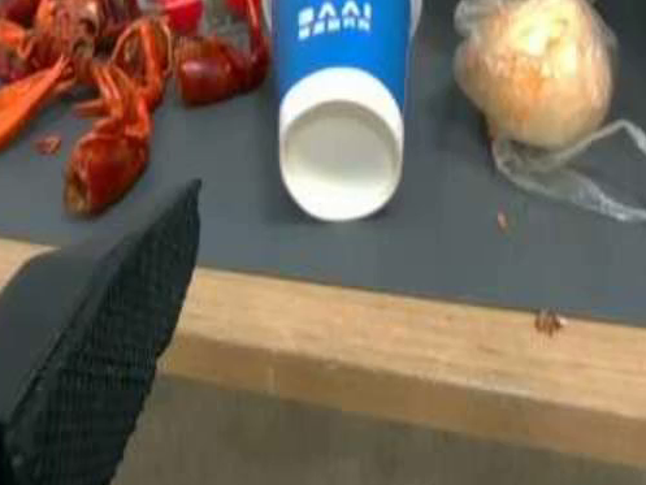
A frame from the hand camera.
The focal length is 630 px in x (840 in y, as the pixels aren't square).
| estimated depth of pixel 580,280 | 26.0 cm |
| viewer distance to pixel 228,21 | 43.7 cm |
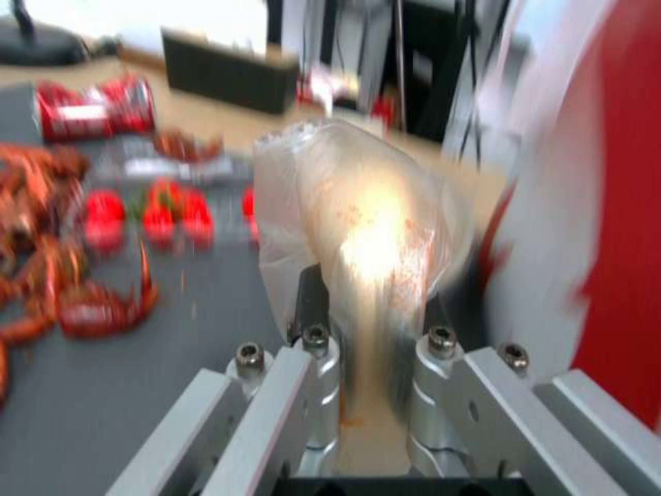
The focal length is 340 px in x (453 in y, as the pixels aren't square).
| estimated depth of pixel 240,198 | 41.0 cm |
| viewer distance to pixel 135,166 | 41.6 cm |
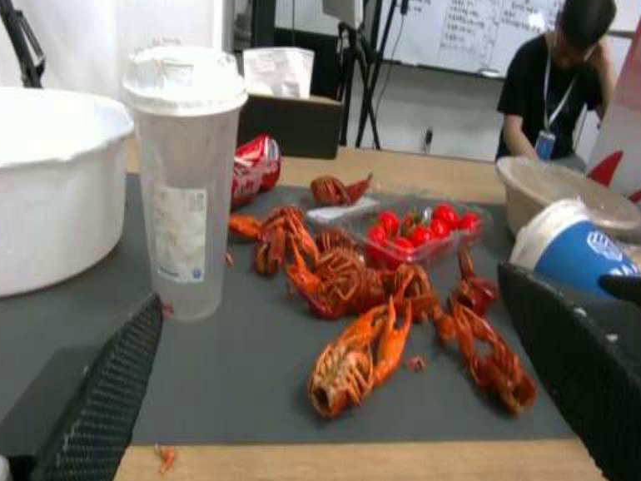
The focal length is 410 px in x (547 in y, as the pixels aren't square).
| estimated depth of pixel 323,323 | 34.3 cm |
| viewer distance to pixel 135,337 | 9.9 cm |
